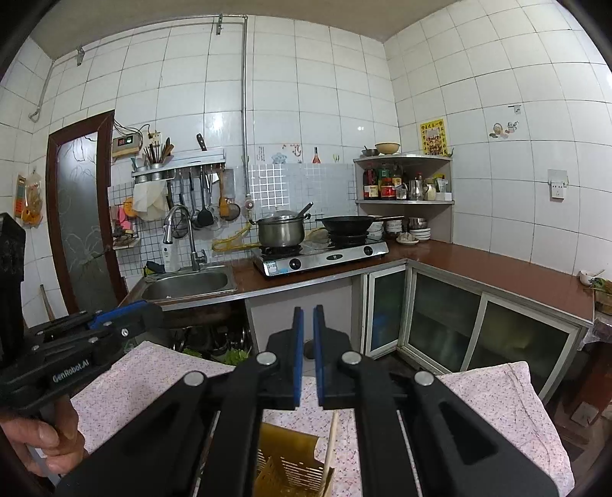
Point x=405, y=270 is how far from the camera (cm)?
around 128.4 cm
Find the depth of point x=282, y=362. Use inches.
around 3.2 in
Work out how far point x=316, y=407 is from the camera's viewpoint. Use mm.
around 376 mm
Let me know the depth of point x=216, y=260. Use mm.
around 1371 mm
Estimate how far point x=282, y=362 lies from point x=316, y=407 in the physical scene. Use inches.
around 15.4 in
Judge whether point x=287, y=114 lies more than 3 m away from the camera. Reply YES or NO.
NO
